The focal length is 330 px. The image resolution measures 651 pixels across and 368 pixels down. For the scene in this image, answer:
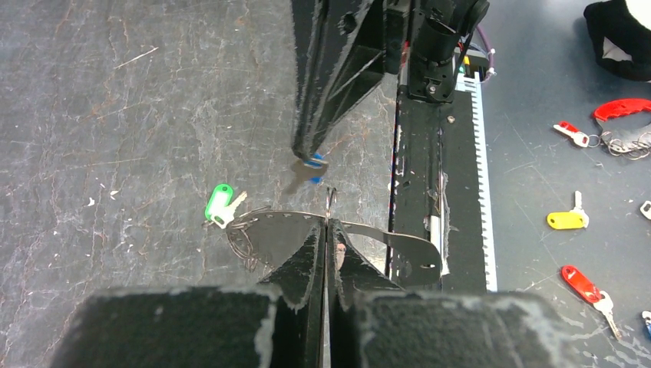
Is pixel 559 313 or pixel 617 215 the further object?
pixel 617 215

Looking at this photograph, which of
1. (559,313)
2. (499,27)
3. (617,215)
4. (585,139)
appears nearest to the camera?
(559,313)

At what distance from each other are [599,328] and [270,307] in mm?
480

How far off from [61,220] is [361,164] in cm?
35.7

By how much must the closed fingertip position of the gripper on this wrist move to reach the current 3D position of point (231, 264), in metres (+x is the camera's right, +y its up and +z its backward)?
(-0.108, -0.069, -0.218)

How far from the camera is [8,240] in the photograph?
1.166 ft

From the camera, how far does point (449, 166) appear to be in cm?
44.9

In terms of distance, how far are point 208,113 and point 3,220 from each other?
25.3 centimetres

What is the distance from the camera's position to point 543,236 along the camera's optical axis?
1.364ft

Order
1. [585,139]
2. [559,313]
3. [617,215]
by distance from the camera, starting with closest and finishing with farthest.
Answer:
1. [559,313]
2. [617,215]
3. [585,139]

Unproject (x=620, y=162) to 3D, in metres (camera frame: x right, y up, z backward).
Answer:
(0.423, 0.032, -0.479)

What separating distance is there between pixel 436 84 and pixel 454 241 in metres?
0.24

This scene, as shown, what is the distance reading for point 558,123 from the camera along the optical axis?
499mm

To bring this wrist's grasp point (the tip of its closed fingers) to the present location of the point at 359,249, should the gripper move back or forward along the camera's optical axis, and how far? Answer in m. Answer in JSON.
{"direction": "forward", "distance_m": 0.239}

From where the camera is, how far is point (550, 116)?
50.7 cm

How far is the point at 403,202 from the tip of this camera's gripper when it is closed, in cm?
28.7

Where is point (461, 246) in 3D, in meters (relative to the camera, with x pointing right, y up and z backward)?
(0.158, -0.074, -0.400)

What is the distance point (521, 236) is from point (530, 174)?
97 mm

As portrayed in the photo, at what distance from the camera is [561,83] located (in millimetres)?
542

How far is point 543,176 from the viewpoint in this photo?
0.46m

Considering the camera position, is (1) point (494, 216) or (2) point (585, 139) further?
(2) point (585, 139)

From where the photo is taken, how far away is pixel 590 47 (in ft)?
1.93

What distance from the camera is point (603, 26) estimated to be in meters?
0.57

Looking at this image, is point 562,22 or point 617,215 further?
point 562,22

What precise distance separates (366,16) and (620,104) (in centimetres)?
55.9

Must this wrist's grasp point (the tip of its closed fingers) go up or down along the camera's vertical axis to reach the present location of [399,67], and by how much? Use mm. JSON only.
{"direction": "up", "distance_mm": 96}

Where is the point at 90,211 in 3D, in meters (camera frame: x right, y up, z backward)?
(-0.275, -0.031, -0.377)
